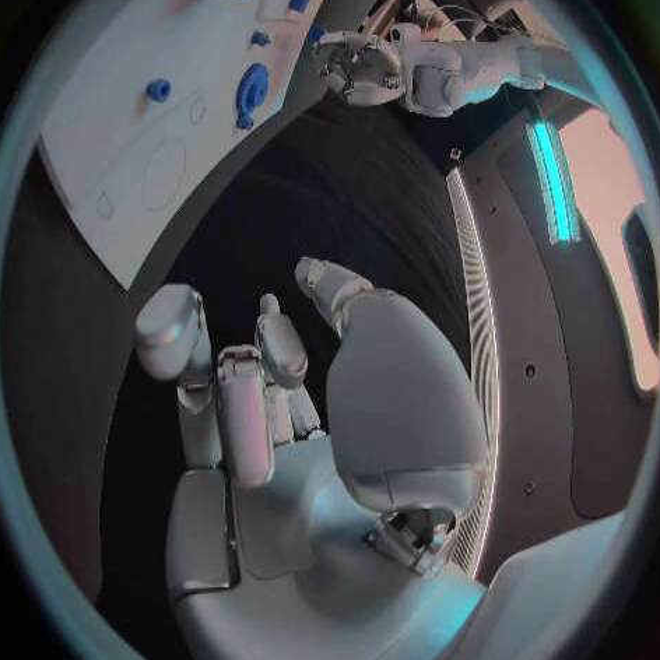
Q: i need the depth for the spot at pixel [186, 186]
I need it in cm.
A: Looks like 16.4 centimeters.
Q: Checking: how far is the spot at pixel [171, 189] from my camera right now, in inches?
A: Depth: 5.5 inches.
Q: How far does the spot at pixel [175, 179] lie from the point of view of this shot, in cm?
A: Somewhere near 13.7 centimeters.
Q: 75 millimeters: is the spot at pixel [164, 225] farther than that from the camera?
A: yep
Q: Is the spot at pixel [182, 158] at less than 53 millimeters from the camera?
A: nope
